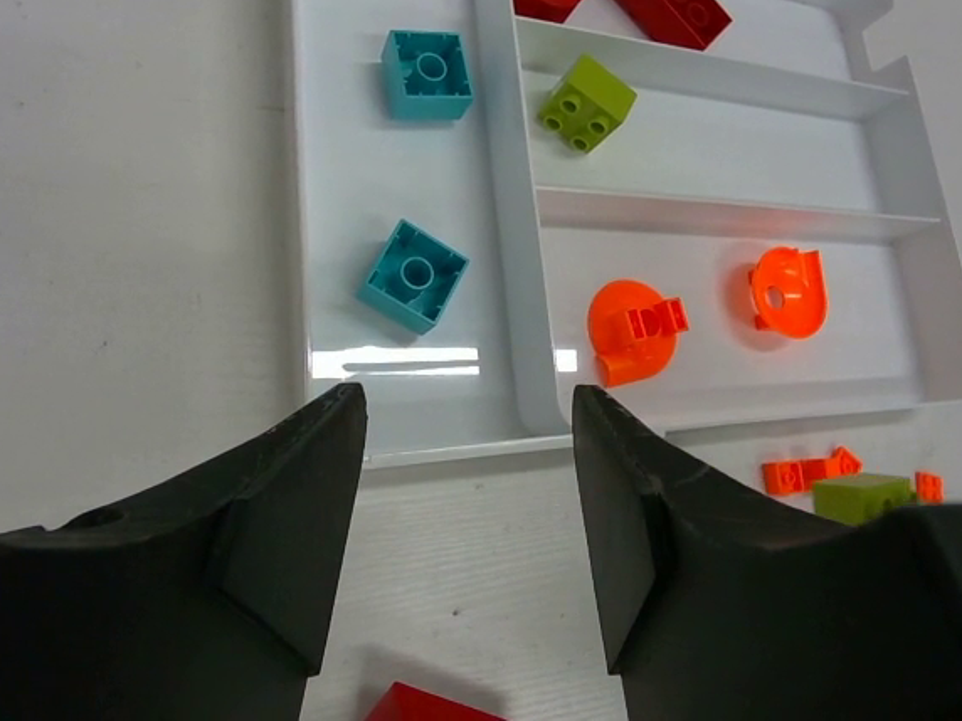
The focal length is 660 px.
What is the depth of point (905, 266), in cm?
38.7
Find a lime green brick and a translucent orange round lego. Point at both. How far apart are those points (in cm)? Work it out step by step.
Lime green brick: at (591, 99), depth ≈ 28.8 cm
Translucent orange round lego: at (789, 291), depth ≈ 33.7 cm
Offset across the image ≈ 13.6 cm
Depth offset = 33.7 - 28.8 = 4.9 cm
Distance = sqrt(offset across the image^2 + depth offset^2) = sqrt(13.6^2 + 4.9^2) = 14.5 cm
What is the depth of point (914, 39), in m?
0.457
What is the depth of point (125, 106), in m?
0.249
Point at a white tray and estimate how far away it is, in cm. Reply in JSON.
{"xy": [799, 148], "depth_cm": 38.1}
